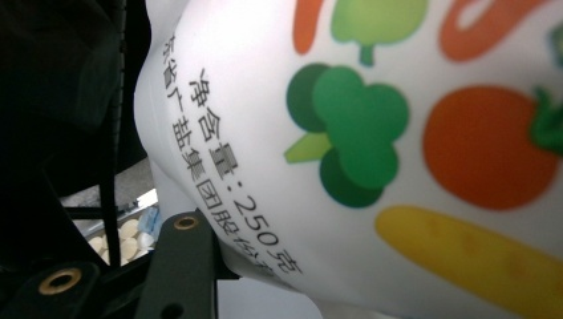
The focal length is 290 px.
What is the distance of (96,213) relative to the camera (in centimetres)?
120.9

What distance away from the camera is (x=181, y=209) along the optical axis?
20.1 cm

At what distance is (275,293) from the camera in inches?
5.57
